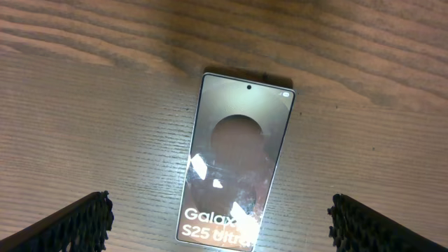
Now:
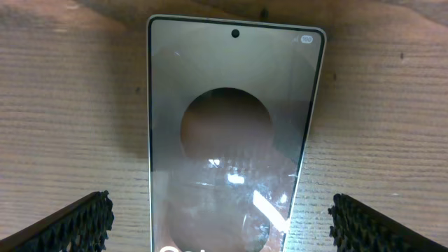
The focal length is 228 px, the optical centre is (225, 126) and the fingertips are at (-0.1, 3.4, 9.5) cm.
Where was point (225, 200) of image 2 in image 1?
[231, 180]
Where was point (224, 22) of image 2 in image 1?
[244, 81]
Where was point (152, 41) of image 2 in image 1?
[203, 86]
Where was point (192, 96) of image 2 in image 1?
[221, 117]
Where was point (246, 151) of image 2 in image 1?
[247, 152]
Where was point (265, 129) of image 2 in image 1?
[259, 139]
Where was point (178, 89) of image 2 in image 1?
[213, 112]
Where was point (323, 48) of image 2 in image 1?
[294, 100]
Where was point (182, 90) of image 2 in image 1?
[216, 113]
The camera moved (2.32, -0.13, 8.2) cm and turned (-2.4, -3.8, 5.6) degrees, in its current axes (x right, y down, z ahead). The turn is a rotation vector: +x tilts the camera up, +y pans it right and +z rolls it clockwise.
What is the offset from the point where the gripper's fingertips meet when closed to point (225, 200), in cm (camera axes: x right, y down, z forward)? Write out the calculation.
Same point in image 1: (231, 180)
Lens distortion: small
Corrected for the turn = (231, 180) rotated by (2.4, 3.8, -5.6) degrees = (251, 169)
Disparity in y = 169 - 200 = -31 px
Pixels from centre = 169 - 126 = 43 px
Depth = (focal length × move down - pixels from centre × move ahead) / disparity = (228 × (-0.13) - 43 × 8.2) / (-31) = (-29.64 - 352.6) / (-31) = -382.24 / (-31) = 12.3 cm
Right of the camera = (x - centre x) × depth / focal length = (225 - 225) × 12.3 / 228 = 0.0 cm
Down from the camera = (y - centre y) × depth / focal length = (200 - 126) × 12.3 / 228 = 4.0 cm
From the fingertips = (right, down, depth) - fingertips = (0.0, 4.0, 12.3) - (-0.1, 3.4, 9.5) = (0.1, 0.6, 2.8) cm
Between the fingers? no
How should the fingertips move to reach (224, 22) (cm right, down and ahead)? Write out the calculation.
Same point in image 1: (244, 81)
Lens distortion: small
Corrected for the turn = (244, 81) rotated by (2.4, 3.8, -5.6) degrees = (255, 68)
Disparity in y = 68 - 22 = 46 px
Pixels from centre = 68 - 126 = -58 px
Depth = (focal length × move down - pixels from centre × move ahead) / disparity = (228 × (-0.13) - (-58) × 8.2) / 46 = (-29.64 - (-475.6)) / 46 = 445.96 / 46 = 9.7 cm
Right of the camera = (x - centre x) × depth / focal length = (224 - 225) × 9.7 / 228 = 0.0 cm
Down from the camera = (y - centre y) × depth / focal length = (22 - 126) × 9.7 / 228 = -4.4 cm
From the fingertips = (right, down, depth) - fingertips = (0.0, -4.4, 9.7) - (-0.1, 3.4, 9.5) = (0.1, -7.8, 0.2) cm
Between the fingers? no
